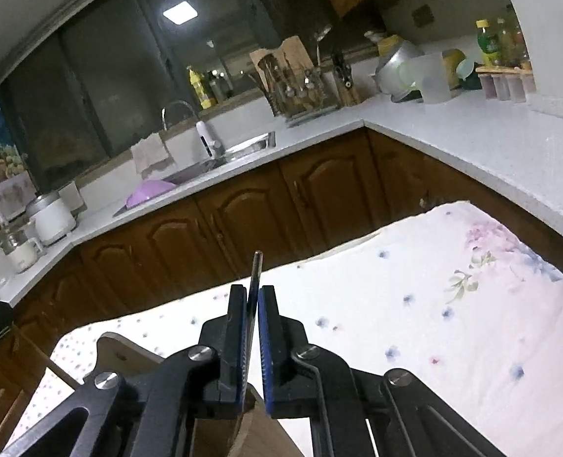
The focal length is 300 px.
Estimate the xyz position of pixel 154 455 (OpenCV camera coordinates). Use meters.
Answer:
(-0.022, 0.043, 0.041)

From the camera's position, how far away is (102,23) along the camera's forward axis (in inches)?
54.45

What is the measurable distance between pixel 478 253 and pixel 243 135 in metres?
1.420

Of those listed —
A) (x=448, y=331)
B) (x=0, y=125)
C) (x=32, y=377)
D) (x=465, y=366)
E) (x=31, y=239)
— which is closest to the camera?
(x=465, y=366)

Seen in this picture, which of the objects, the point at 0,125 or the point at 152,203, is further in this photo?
the point at 0,125

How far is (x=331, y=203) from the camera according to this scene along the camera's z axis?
1172 millimetres

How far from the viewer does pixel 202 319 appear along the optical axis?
41.6 cm

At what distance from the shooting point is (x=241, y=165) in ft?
3.598

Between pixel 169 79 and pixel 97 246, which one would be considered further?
pixel 169 79

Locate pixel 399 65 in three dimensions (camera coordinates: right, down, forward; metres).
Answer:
(0.443, -0.576, 0.922)

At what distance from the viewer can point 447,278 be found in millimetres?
317

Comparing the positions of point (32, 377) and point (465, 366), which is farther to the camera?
point (32, 377)

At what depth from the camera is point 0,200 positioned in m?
1.347

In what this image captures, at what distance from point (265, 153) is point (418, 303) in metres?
0.900

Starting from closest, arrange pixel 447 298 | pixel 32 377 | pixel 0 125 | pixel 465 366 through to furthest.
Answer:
pixel 465 366
pixel 447 298
pixel 32 377
pixel 0 125

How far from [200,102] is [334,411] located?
168.3 centimetres

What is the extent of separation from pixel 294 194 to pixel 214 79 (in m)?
0.845

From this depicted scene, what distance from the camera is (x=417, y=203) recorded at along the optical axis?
32.08 inches

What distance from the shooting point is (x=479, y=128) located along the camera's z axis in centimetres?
52.8

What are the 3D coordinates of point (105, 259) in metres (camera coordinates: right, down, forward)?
(-0.822, 0.155, 1.255)

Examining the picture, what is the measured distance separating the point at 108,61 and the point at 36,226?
3.726 feet

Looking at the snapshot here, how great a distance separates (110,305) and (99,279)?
0.169m

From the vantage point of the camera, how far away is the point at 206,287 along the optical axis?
4.354 feet
